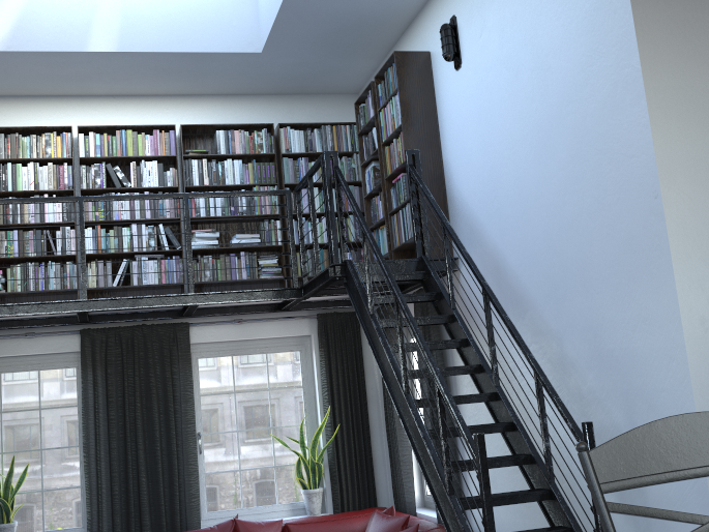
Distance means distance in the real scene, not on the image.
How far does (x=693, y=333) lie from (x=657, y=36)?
4.68 feet

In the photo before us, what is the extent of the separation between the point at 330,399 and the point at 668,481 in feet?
22.6

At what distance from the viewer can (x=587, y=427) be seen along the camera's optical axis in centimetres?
447

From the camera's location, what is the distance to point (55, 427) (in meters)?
7.89

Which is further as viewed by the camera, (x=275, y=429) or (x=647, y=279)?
(x=275, y=429)

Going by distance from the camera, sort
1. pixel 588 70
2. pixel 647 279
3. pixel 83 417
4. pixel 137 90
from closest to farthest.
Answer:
1. pixel 647 279
2. pixel 588 70
3. pixel 83 417
4. pixel 137 90

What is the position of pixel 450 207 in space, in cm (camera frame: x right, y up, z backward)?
(71, 43, -680)

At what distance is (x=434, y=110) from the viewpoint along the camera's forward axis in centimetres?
694

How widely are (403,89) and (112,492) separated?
4.09 metres

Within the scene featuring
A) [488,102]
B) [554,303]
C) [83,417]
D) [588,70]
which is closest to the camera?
[588,70]

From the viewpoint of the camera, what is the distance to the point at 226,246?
27.5 ft

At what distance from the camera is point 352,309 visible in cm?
861

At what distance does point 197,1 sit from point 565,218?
4.02 meters

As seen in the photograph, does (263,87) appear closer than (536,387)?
No

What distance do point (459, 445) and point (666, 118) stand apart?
131 inches

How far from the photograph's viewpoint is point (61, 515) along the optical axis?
25.6ft

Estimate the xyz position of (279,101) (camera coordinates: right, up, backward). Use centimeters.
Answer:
(-72, 158, -877)

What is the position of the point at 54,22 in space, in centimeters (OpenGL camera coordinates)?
(-243, 197, -728)

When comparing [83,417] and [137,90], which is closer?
[83,417]

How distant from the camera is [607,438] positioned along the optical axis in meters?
4.87

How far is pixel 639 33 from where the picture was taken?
173 inches

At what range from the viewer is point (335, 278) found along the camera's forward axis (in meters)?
6.55

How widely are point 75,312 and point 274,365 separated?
2101 mm
